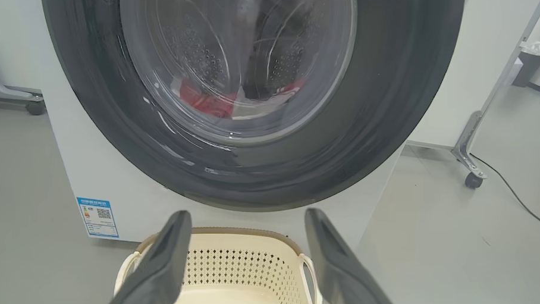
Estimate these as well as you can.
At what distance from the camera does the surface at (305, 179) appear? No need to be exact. 0.40 m
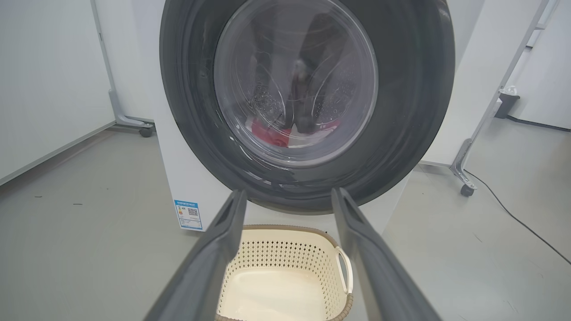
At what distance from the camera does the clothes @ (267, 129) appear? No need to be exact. 0.50 m
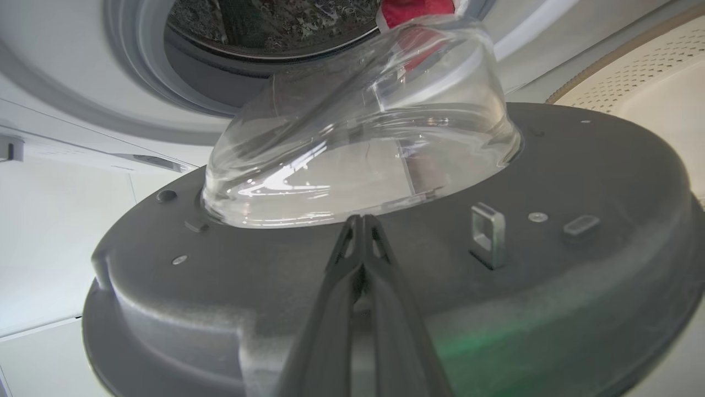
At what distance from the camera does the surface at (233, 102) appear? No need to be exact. 0.30 m
